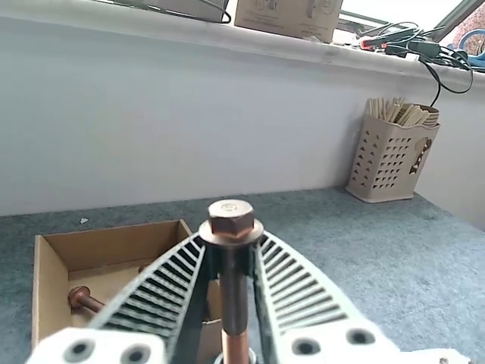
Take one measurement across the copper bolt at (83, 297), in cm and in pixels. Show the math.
True span ≈ 3.0 cm
Endpoints: (68, 295), (99, 301)
Apparent span = √((99 - 68)² + (301 - 295)²) = 32 px
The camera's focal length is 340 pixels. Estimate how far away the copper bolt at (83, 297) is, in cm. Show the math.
Depth = focal length · true span / apparent span = 340 · 3.0 / 32 = 31.9 cm
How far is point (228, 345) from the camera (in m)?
0.139
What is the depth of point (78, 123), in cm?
43.1
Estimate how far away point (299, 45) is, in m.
0.501
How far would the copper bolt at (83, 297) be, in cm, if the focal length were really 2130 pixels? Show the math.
Depth = focal length · true span / apparent span = 2130 · 3.0 / 32 = 199.7 cm
